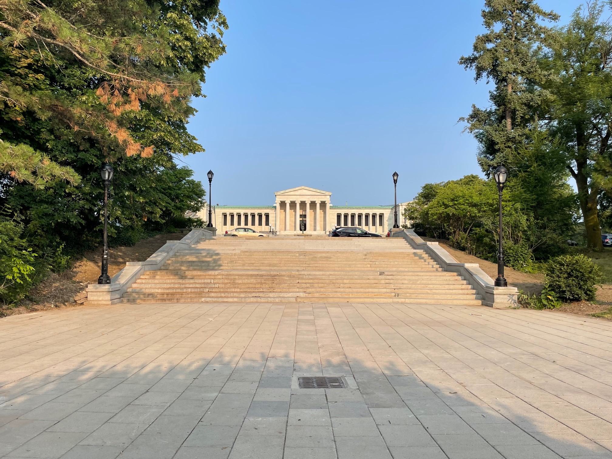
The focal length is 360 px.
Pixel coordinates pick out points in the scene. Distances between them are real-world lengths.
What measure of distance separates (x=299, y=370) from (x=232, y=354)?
4.46 feet

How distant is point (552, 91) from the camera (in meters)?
25.6

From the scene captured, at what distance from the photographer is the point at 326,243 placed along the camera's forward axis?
22.0m

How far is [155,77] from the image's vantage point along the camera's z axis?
8773 mm

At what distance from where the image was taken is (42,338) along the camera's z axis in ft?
22.6

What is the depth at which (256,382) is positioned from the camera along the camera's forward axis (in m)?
4.62

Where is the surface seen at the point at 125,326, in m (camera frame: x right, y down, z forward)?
(-4.07, 2.18, 8.13)

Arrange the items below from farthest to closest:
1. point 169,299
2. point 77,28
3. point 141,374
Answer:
point 169,299, point 77,28, point 141,374

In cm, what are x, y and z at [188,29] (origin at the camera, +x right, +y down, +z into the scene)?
(-549, -936, 1694)

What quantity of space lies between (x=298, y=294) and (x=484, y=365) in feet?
25.6

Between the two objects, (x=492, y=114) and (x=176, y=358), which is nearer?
(x=176, y=358)

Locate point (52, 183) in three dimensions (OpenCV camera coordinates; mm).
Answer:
(-6160, -1127, 8789)

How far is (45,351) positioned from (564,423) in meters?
7.28

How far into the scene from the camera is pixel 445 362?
546 cm

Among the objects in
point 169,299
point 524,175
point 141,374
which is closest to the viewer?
point 141,374

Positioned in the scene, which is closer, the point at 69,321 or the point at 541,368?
the point at 541,368

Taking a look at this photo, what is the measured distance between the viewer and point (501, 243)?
41.5ft

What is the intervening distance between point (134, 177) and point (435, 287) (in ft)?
41.2

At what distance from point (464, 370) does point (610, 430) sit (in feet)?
6.25

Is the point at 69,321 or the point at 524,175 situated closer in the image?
the point at 69,321

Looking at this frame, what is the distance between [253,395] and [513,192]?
23.1m

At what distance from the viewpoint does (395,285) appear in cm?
1350

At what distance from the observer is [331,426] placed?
11.2 feet
